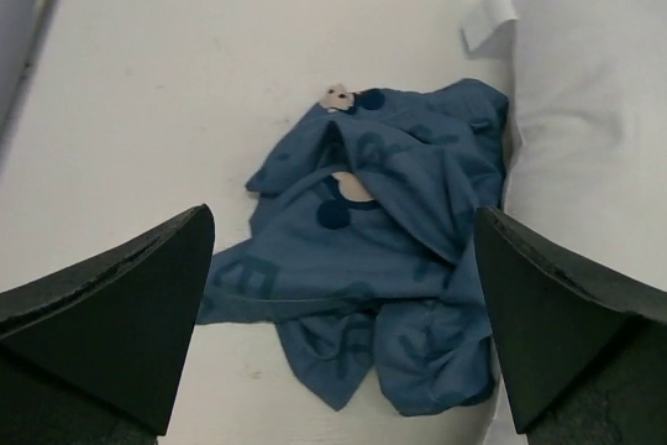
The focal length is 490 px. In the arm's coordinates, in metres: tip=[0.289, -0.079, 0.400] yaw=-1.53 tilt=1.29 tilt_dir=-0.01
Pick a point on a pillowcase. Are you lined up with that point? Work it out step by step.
Pillowcase: at (377, 240)
Spot straight below the gripper: (297, 313)
Offset right in the image ≈ 0.070 m
Offset up in the image ≈ 0.065 m
Image right, in the arm's axes = (cos(yaw), sin(yaw)) = (cos(-1.53), sin(-1.53)) = (0.041, -0.999)
Image up, in the arm's axes = (-sin(yaw), cos(yaw)) = (0.999, 0.041)
Move = offset right × image right + offset up × image up = 0.070 × (0.041, -0.999) + 0.065 × (0.999, 0.041) = (0.068, -0.067) m
Goal = tip + move = (0.289, -0.079) + (0.068, -0.067) = (0.357, -0.146) m
Length of the move = √(0.068² + (-0.067)²) = 0.095 m
Lined up (within 0.02 m)? 0.095 ≥ 0.02, so no
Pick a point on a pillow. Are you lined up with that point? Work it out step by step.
Pillow: at (636, 141)
Spot straight below the gripper: (297, 313)
Offset right in the image ≈ 0.270 m
Offset up in the image ≈ 0.131 m
Image right, in the arm's axes = (cos(yaw), sin(yaw)) = (cos(-1.53), sin(-1.53)) = (0.041, -0.999)
Image up, in the arm's axes = (-sin(yaw), cos(yaw)) = (0.999, 0.041)
Move = offset right × image right + offset up × image up = 0.270 × (0.041, -0.999) + 0.131 × (0.999, 0.041) = (0.142, -0.264) m
Goal = tip + move = (0.289, -0.079) + (0.142, -0.264) = (0.431, -0.343) m
Length of the move = √(0.142² + (-0.264)²) = 0.300 m
Lined up (within 0.02 m)? 0.300 ≥ 0.02, so no
